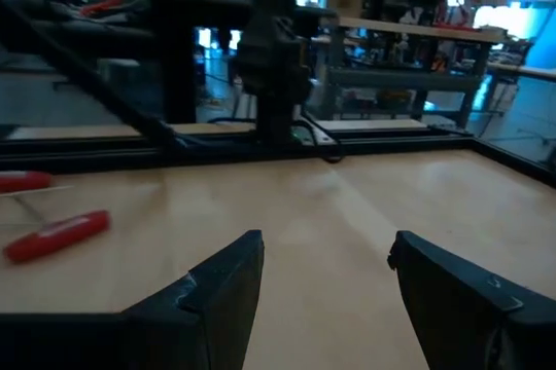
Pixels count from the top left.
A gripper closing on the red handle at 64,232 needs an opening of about 2.3 centimetres.
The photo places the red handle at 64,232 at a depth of 27.4 centimetres.
